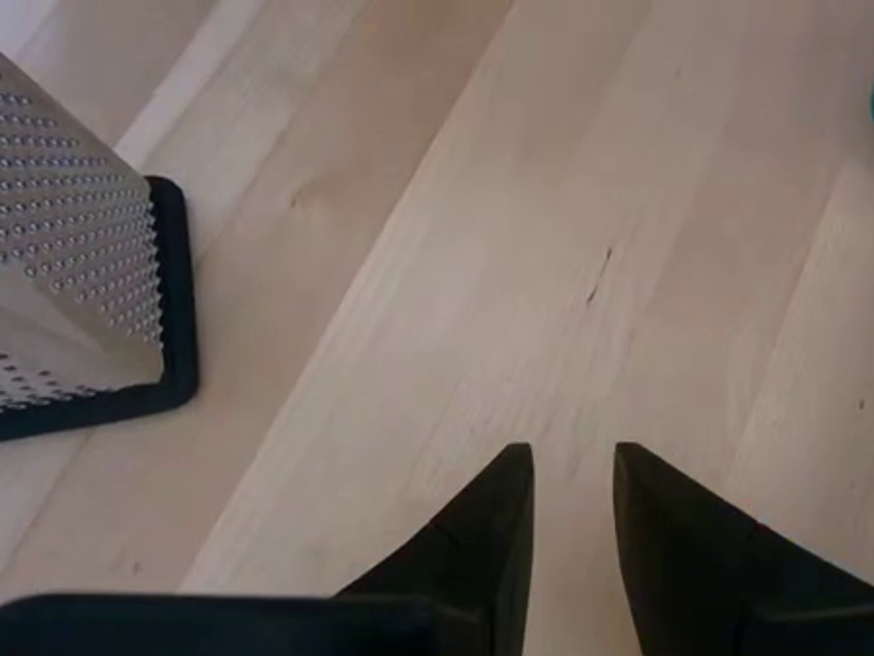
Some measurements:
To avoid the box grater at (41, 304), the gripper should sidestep right.
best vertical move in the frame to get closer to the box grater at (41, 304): up
